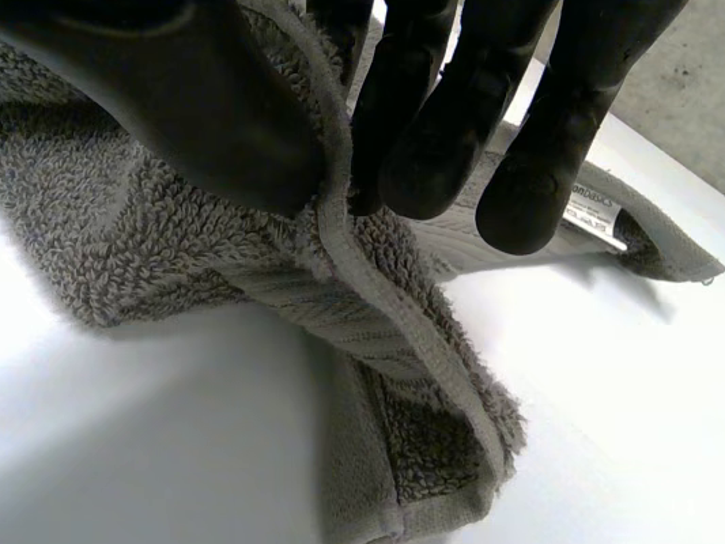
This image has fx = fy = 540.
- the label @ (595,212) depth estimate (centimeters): 27.5
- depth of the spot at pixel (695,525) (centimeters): 19.9
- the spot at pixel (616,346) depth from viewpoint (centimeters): 25.1
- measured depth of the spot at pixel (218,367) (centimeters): 15.8
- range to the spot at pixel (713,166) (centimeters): 59.7
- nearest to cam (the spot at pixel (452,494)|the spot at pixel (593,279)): spot at pixel (452,494)
